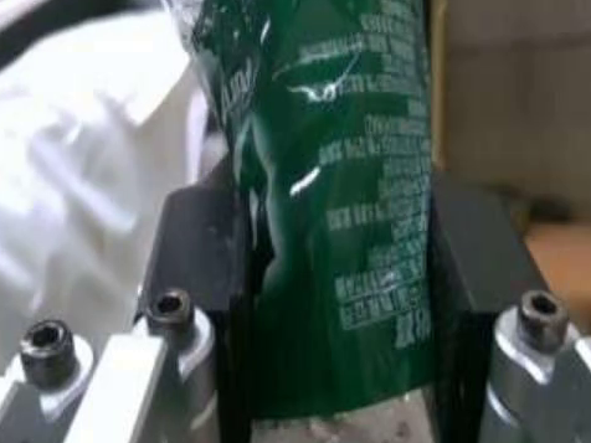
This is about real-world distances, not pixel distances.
The vector from the spot at 9,161 to the spot at 585,31 has a length of 25.9 in.
The spot at 568,56 and the spot at 153,140 differ in depth, and the closer of them is the spot at 153,140.
Relative to the camera, the spot at 464,118 sits at a depth of 34.6 in.
The straight-line distance between the spot at 40,197 and the spot at 568,56 is 24.8 in.
Between the spot at 570,19 and the spot at 40,197, the one that comes first in depth is the spot at 40,197.
